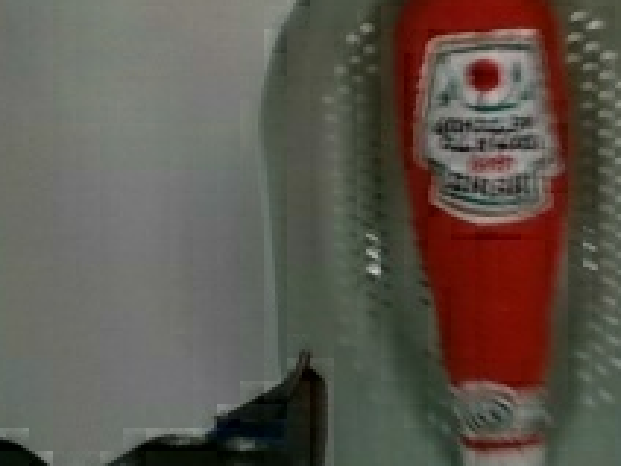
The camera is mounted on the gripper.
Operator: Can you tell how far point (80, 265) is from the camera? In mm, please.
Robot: 400 millimetres
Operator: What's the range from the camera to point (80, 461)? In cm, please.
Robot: 39.1 centimetres
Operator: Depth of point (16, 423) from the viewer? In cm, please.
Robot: 39.2 centimetres
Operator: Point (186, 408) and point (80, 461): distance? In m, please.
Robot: 0.049 metres
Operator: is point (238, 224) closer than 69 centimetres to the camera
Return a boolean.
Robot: True
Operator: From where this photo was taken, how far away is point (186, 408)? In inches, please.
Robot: 15.5 inches
